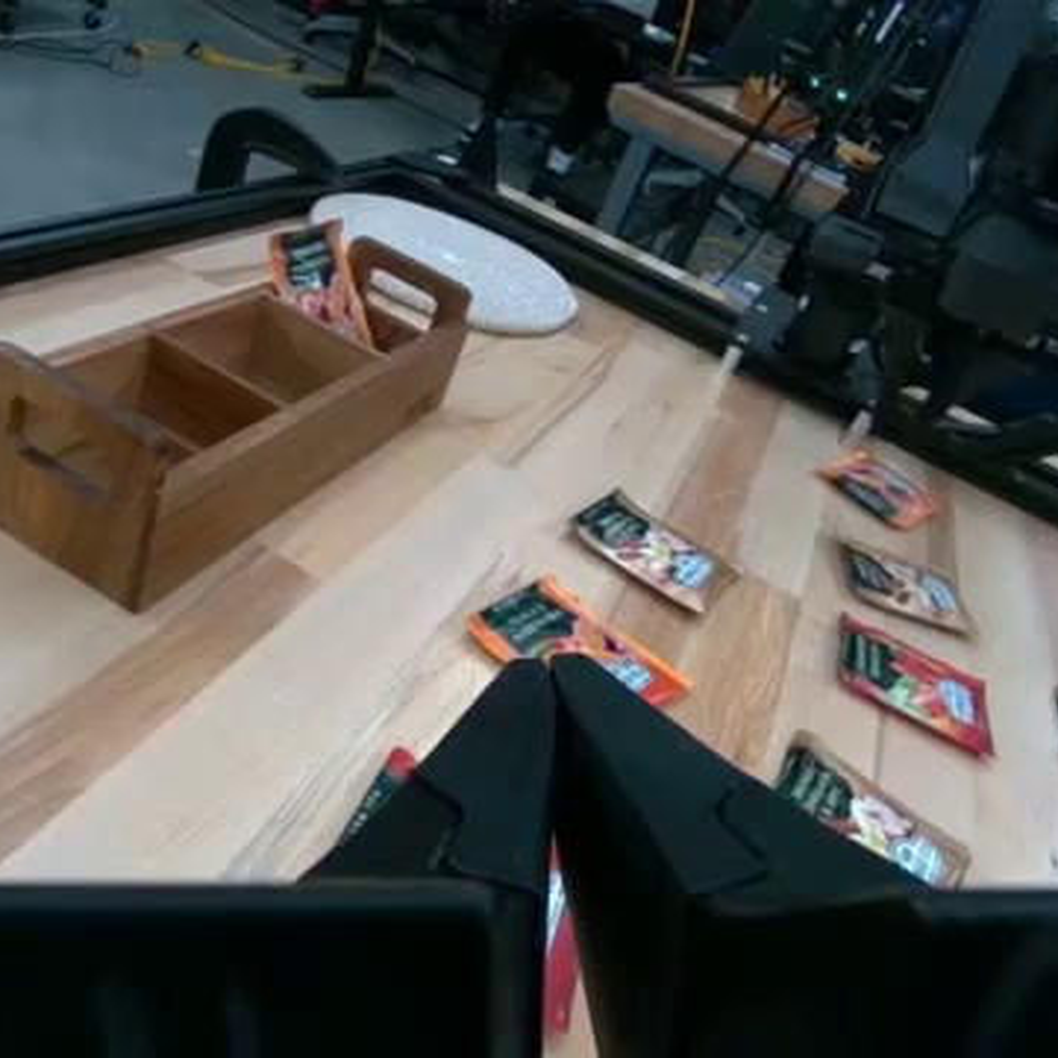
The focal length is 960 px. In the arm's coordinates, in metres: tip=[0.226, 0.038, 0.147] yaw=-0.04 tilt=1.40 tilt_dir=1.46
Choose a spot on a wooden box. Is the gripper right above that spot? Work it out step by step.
Wooden box: pixel (151, 439)
Spot straight below the gripper: below the image
Gap right in the image: about -0.081 m
Gap up in the image: about 0.171 m
Image right, in the arm's axes = (cos(yaw), sin(yaw)) = (cos(-0.04), sin(-0.04)) = (0.999, -0.040)
Image up, in the arm's axes = (-sin(yaw), cos(yaw)) = (0.040, 0.999)
Move = gap right * image right + gap up * image up = -0.081 * (0.999, -0.040) + 0.171 * (0.040, 0.999) = (-0.074, 0.174) m
Target = tip + move = (0.226, 0.038) + (-0.074, 0.174) = (0.152, 0.212) m
Distance to move = sqrt((-0.074)^2 + 0.174^2) = 0.189 m
Lined up (within 0.02 m)? 0.189 >= 0.02, so no
